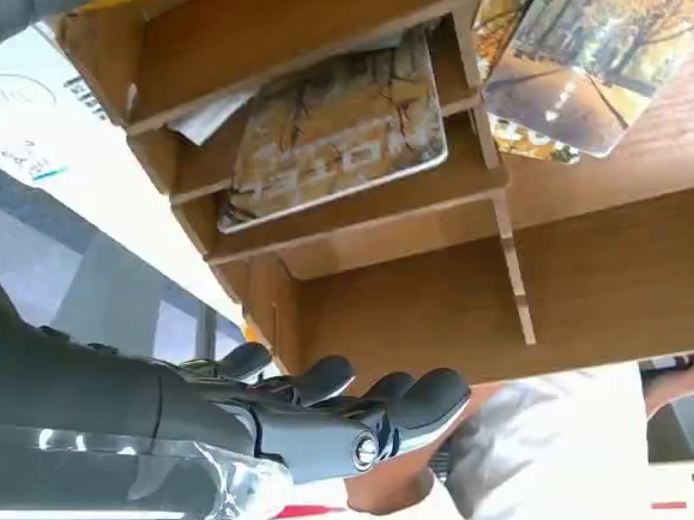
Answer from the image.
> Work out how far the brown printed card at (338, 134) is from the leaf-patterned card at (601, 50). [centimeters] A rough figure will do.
11 cm
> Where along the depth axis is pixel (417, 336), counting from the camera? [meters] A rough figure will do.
0.22 m
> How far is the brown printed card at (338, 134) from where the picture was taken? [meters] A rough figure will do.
0.13 m
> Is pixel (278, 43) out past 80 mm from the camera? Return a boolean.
true
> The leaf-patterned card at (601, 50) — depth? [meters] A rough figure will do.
0.18 m
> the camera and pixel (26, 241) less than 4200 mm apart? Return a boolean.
true
